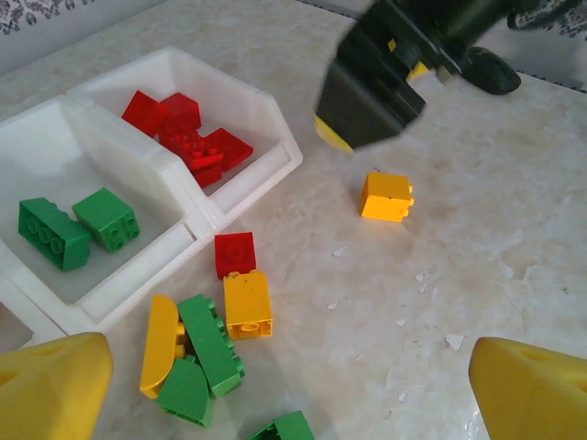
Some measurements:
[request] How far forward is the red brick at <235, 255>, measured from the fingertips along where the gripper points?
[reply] The red brick at <235, 255> is 18.1 cm ahead.
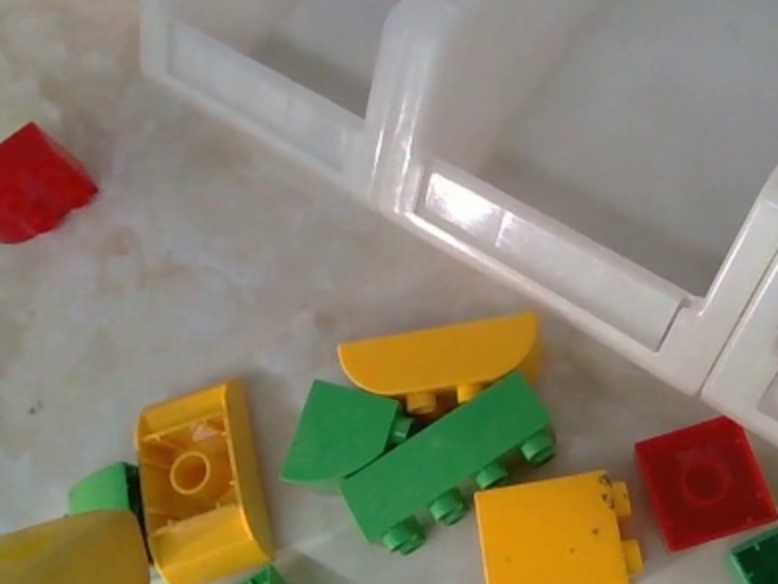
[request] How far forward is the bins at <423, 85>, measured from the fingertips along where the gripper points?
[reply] The bins at <423, 85> is 16.9 cm ahead.
